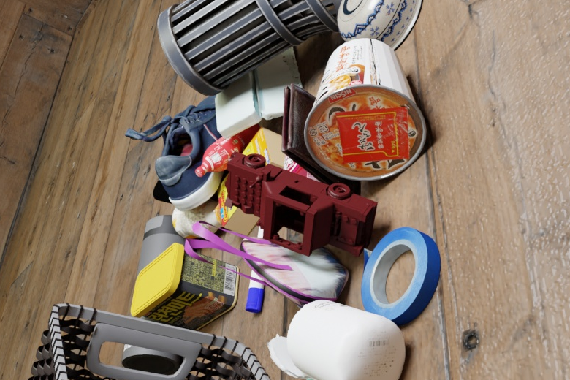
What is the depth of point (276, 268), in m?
0.683
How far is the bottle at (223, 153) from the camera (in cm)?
99.7
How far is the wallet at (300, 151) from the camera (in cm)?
75.7
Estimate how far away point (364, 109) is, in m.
0.665
